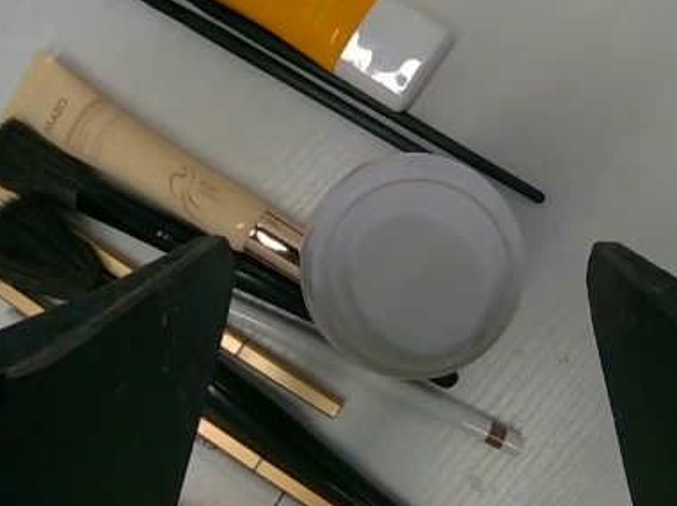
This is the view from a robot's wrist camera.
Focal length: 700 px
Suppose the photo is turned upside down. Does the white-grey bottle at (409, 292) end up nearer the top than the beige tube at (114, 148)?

Yes

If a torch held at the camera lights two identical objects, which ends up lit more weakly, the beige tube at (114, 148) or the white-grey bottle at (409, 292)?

The beige tube

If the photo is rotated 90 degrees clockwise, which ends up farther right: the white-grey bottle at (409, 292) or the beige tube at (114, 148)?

The beige tube

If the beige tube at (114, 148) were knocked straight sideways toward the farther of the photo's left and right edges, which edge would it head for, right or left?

Right

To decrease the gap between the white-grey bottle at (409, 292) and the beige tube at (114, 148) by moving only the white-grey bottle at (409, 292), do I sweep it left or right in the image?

Left

